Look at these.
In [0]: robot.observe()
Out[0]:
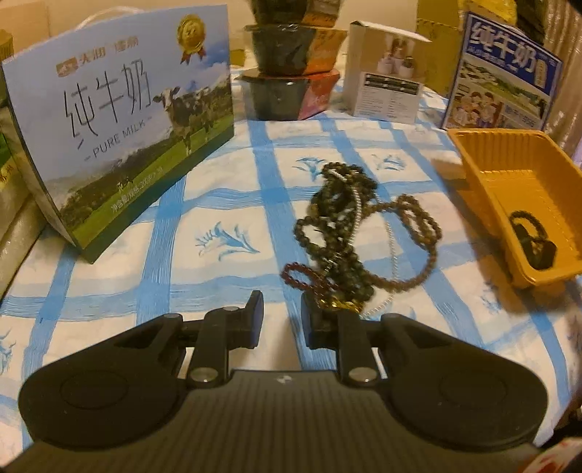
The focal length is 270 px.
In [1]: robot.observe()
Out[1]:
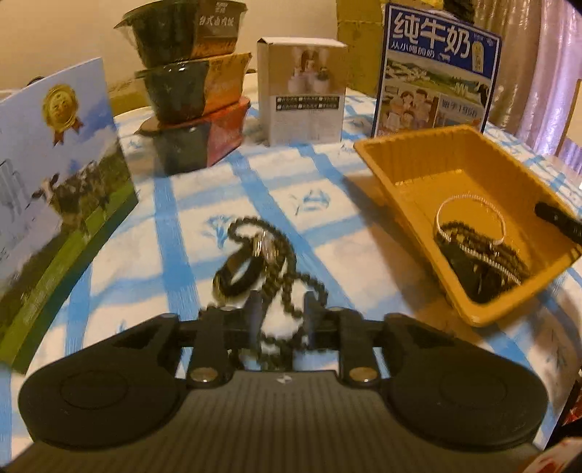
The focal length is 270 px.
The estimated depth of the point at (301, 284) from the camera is 24.0 cm.
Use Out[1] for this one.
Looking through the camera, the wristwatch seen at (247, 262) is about 25.4 cm away.
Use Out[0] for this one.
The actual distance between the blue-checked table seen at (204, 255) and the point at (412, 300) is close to 18.0 cm.
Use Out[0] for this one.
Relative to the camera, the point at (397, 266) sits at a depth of 22.5 cm.
